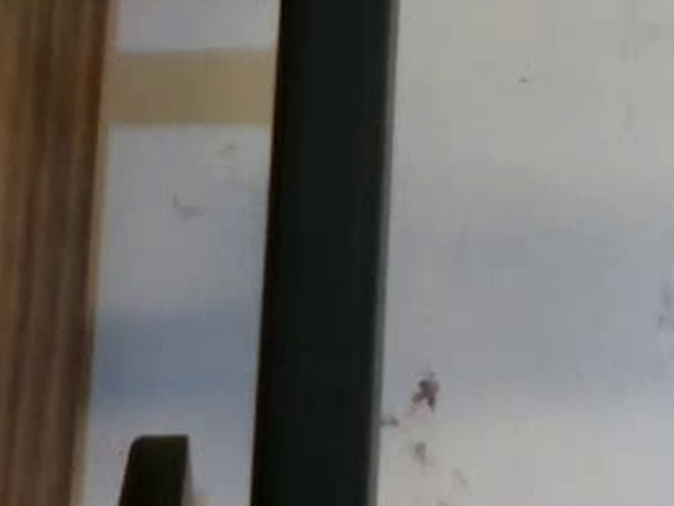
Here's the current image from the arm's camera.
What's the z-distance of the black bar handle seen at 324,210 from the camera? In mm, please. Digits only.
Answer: 202
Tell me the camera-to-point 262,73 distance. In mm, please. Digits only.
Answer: 283
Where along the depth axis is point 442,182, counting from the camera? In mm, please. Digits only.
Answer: 272
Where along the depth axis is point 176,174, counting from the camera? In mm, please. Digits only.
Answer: 282
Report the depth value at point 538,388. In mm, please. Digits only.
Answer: 262
